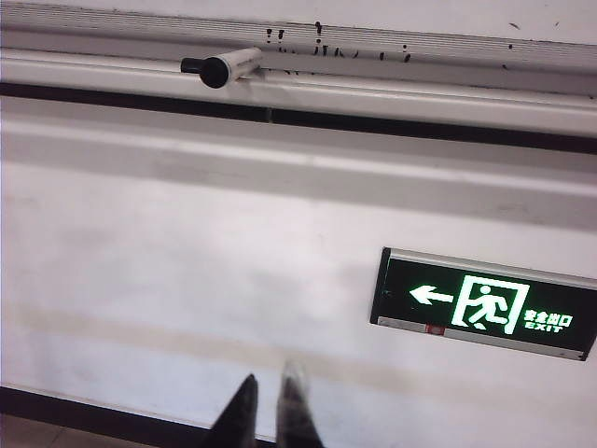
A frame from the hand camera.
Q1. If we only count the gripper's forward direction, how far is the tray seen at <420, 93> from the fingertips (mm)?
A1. 197 mm forward.

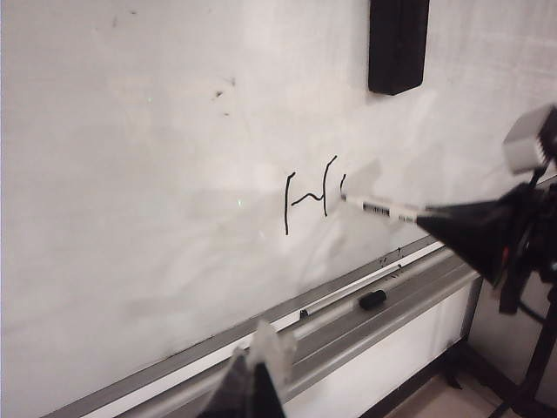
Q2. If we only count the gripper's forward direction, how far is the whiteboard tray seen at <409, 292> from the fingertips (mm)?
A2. 256 mm forward.

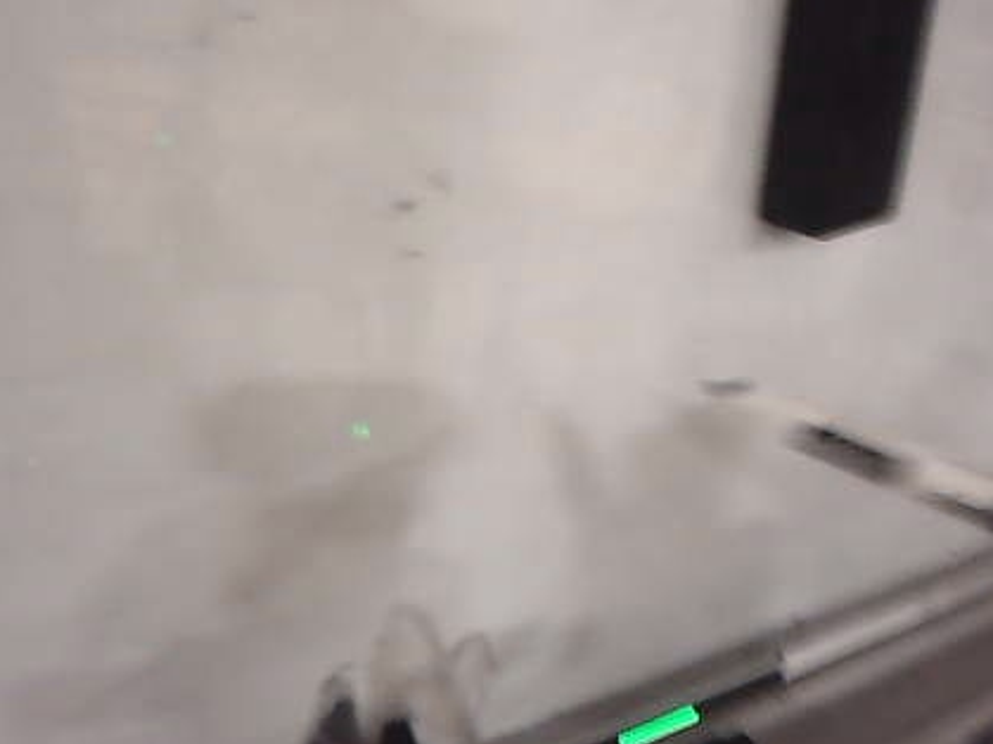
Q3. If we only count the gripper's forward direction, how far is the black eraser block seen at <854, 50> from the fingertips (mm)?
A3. 222 mm forward.

